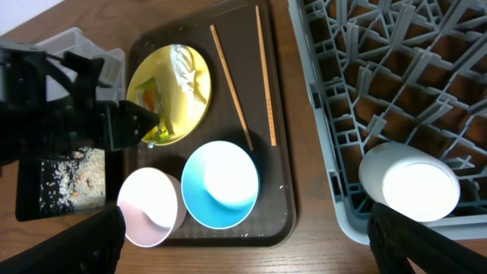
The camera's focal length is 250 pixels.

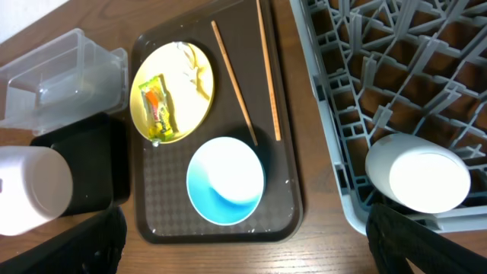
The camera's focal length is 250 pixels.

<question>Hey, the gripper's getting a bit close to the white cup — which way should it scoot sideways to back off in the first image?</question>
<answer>Left</answer>
